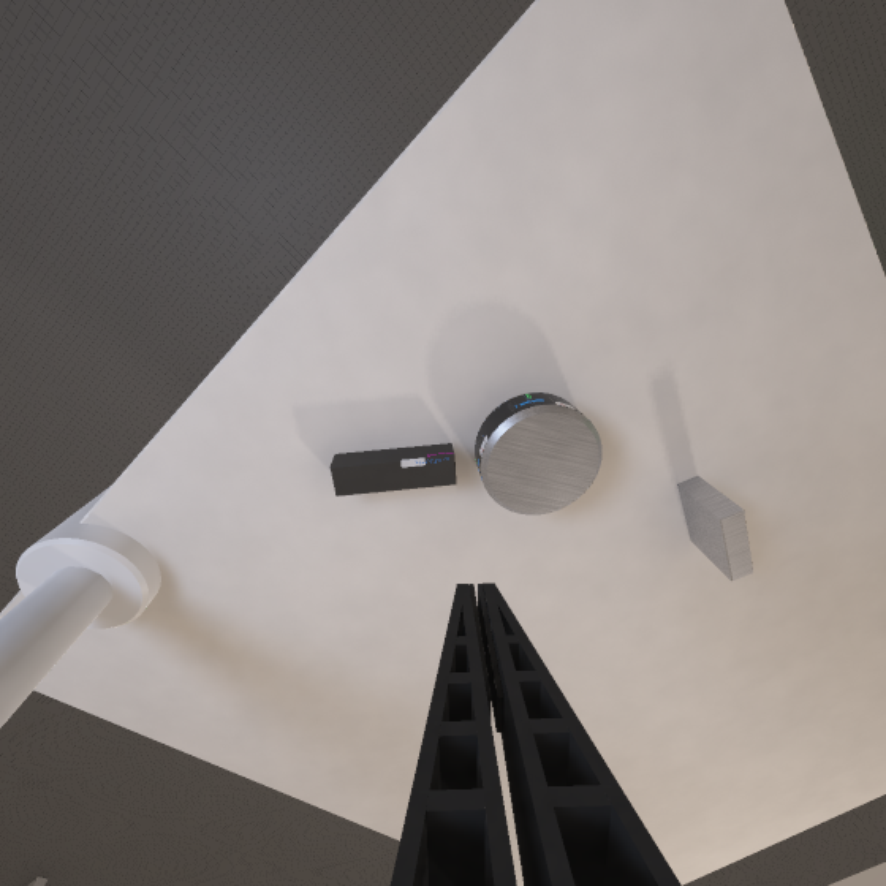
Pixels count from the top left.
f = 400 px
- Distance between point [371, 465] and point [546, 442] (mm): 120 millimeters
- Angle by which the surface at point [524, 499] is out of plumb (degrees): 90°
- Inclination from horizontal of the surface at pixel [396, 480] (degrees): 0°
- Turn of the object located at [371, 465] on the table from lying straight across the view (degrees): 4°
